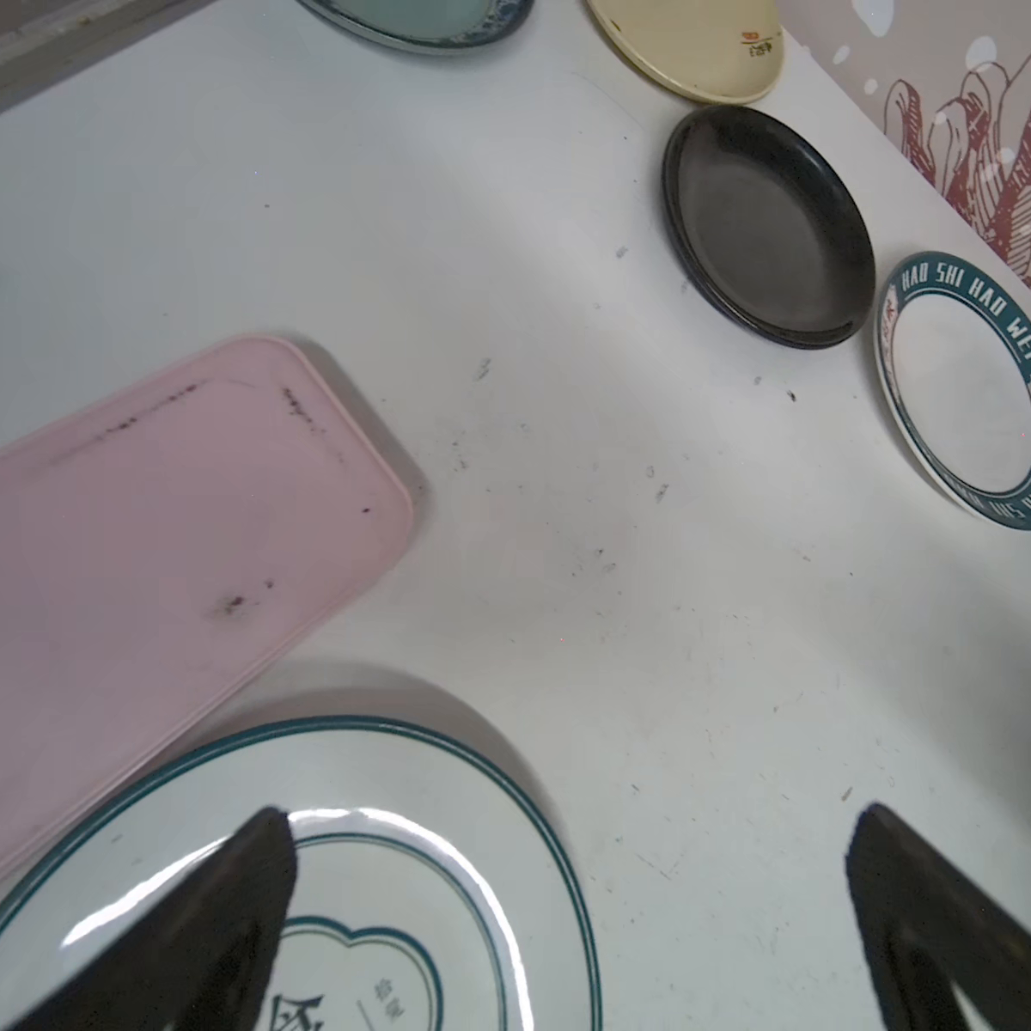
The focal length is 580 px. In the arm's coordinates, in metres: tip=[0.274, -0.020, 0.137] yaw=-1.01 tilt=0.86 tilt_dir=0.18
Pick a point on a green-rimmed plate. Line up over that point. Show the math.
Green-rimmed plate: at (969, 370)
Where the gripper would land: (425, 770)
Error right in the picture ~ 0.349 m
Error up in the picture ~ 0.220 m
Picture right, in the arm's axes = (cos(yaw), sin(yaw)) = (cos(-1.01), sin(-1.01)) = (0.532, -0.847)
Picture up, in the arm's axes = (-sin(yaw), cos(yaw)) = (0.847, 0.532)
Move = error right * picture right + error up * picture up = 0.349 * (0.532, -0.847) + 0.220 * (0.847, 0.532) = (0.372, -0.179) m
Target = tip + move = (0.274, -0.020) + (0.372, -0.179) = (0.646, -0.199) m
Length of the move = sqrt(0.372**2 + (-0.179)**2) = 0.413 m
Lined up already (within 0.02 m)? 0.413 >= 0.02, so no
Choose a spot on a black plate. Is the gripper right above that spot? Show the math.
Black plate: at (769, 234)
Where the gripper would land: (425, 770)
Error right in the picture ~ 0.190 m
Error up in the picture ~ 0.276 m
Picture right, in the arm's axes = (cos(yaw), sin(yaw)) = (cos(-1.01), sin(-1.01)) = (0.532, -0.847)
Picture up, in the arm's axes = (-sin(yaw), cos(yaw)) = (0.847, 0.532)
Move = error right * picture right + error up * picture up = 0.190 * (0.532, -0.847) + 0.276 * (0.847, 0.532) = (0.335, -0.014) m
Target = tip + move = (0.274, -0.020) + (0.335, -0.014) = (0.609, -0.034) m
Length of the move = sqrt(0.335**2 + (-0.014)**2) = 0.335 m
Lined up (within 0.02 m)? 0.335 >= 0.02, so no
